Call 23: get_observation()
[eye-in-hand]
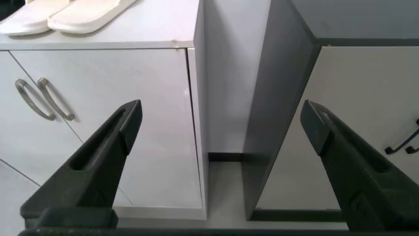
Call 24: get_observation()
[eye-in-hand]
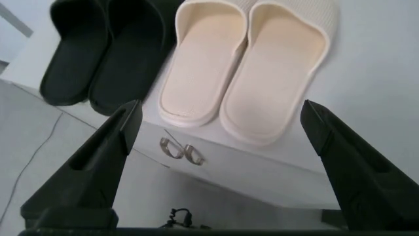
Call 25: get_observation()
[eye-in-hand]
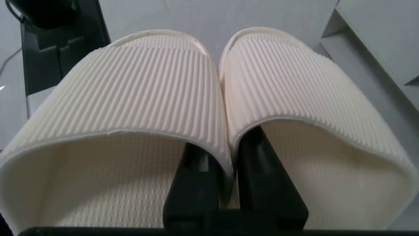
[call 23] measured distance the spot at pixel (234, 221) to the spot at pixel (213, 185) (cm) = 17.9
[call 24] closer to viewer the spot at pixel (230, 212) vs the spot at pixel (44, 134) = spot at pixel (230, 212)
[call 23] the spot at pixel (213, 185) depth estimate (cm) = 97.6
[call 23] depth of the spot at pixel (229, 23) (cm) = 59.2
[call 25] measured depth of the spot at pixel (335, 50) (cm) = 72.4
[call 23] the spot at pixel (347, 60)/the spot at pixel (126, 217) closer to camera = spot at pixel (347, 60)
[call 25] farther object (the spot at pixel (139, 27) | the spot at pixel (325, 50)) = spot at pixel (139, 27)
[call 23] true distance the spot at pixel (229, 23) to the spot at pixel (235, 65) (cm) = 13.8
